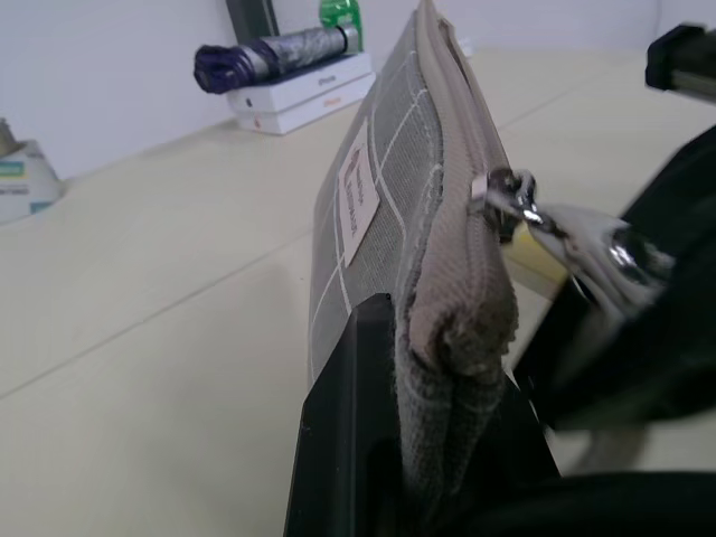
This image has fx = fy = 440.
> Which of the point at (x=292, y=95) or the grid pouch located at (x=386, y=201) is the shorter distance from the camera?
Looks like the grid pouch located at (x=386, y=201).
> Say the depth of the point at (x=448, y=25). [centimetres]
I'd estimate 13 cm.
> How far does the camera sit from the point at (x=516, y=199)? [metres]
About 0.07 m.
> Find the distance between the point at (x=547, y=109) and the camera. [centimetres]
42 cm or so.
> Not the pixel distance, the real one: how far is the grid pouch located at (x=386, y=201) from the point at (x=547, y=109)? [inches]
Straight line: 15 in.
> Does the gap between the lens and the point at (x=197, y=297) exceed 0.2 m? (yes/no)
Yes.
